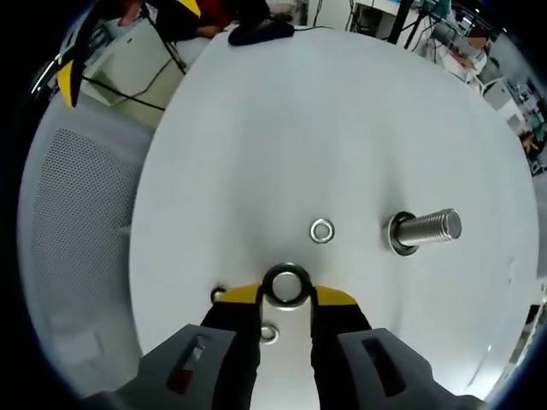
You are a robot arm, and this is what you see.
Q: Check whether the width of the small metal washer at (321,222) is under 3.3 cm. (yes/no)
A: yes
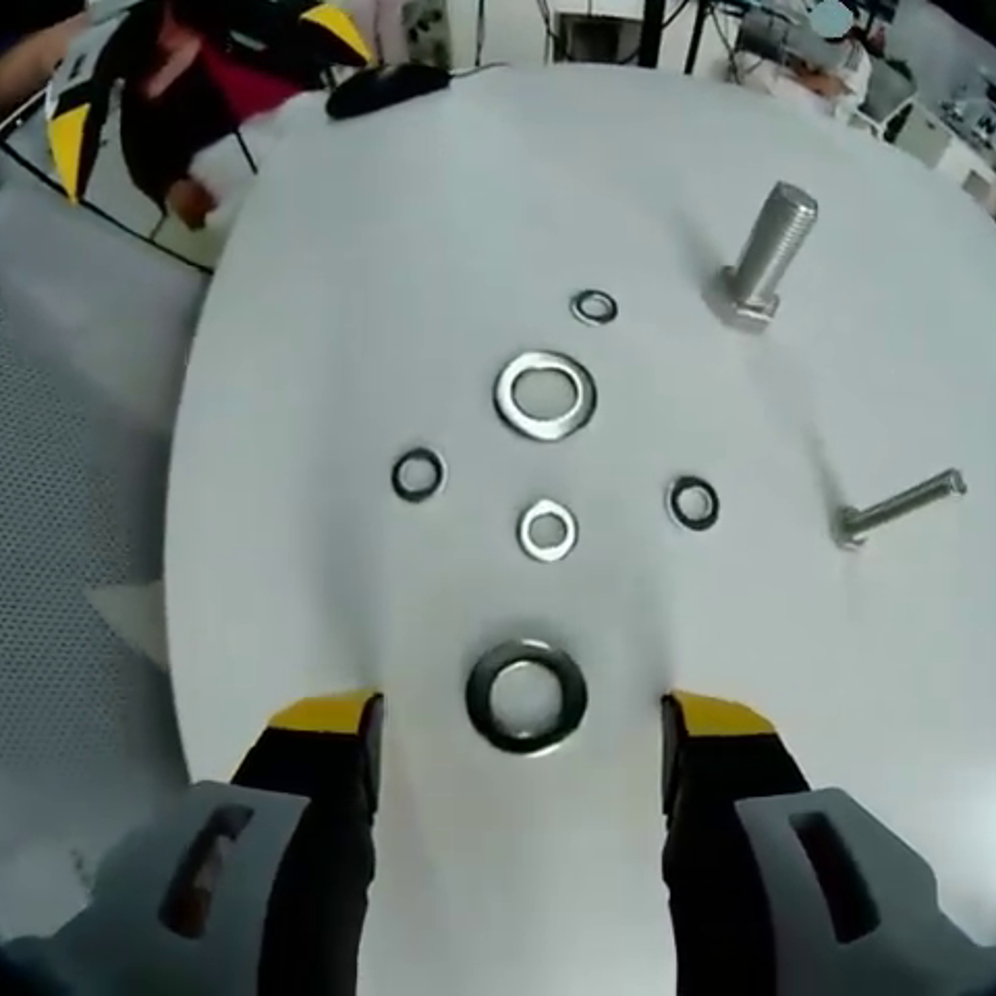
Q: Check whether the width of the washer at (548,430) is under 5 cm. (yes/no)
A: yes
